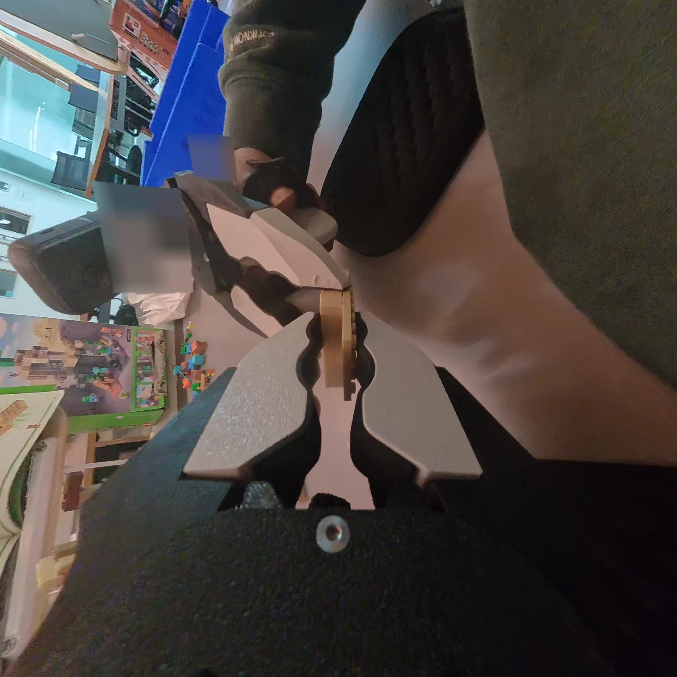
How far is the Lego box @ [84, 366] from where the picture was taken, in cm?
50.9
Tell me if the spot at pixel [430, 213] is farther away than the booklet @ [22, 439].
Nope
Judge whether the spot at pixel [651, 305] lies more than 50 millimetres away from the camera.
Yep
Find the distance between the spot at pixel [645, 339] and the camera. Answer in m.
0.117
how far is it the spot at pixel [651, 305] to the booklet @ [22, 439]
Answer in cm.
56.6
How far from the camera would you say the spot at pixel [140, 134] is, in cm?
373.4
